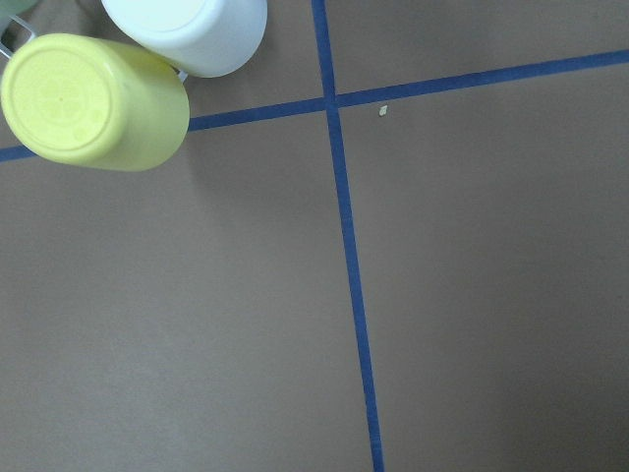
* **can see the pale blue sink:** No
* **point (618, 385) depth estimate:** 40 centimetres
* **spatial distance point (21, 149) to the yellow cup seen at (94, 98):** 21 centimetres
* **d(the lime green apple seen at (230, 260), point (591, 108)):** Not in this picture
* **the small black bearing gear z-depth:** Not in this picture
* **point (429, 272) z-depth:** 38 centimetres
